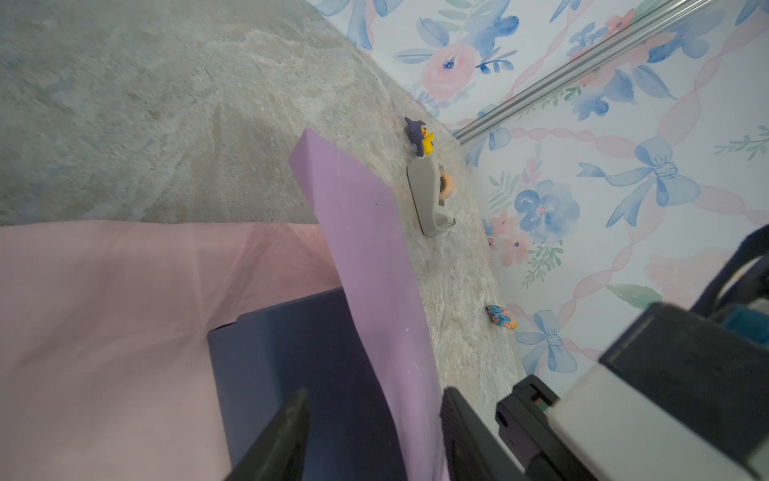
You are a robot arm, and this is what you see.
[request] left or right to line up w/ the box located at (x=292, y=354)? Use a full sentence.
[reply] To line up with the box located at (x=292, y=354), the gripper must shift left.
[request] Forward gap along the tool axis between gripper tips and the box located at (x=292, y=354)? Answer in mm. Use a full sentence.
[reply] The forward distance from the fingertips along the gripper's pointing direction to the box located at (x=292, y=354) is 36 millimetres.
